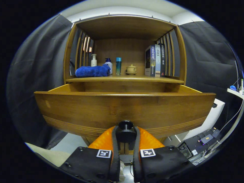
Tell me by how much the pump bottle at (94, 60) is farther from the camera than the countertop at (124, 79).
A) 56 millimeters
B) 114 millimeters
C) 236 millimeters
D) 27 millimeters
C) 236 millimeters
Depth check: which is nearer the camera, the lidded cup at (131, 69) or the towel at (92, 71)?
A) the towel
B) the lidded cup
A) the towel
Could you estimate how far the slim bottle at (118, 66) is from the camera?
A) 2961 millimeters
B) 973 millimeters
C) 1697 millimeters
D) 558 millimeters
D) 558 millimeters
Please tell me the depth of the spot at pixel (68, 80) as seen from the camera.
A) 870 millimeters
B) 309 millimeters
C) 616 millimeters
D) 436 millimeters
B) 309 millimeters
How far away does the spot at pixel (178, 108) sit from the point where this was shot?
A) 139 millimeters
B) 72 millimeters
A) 139 millimeters
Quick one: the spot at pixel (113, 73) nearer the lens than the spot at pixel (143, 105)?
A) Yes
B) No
B) No
